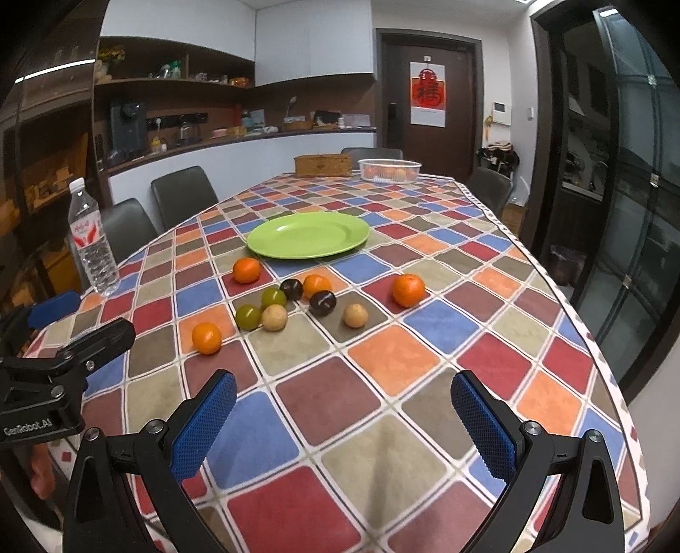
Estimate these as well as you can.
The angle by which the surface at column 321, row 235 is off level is 3°.
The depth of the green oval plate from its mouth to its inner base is 15 millimetres.
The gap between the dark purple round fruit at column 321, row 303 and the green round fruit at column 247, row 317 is 55 millimetres.
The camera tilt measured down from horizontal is 31°.
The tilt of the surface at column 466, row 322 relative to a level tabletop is 0°.
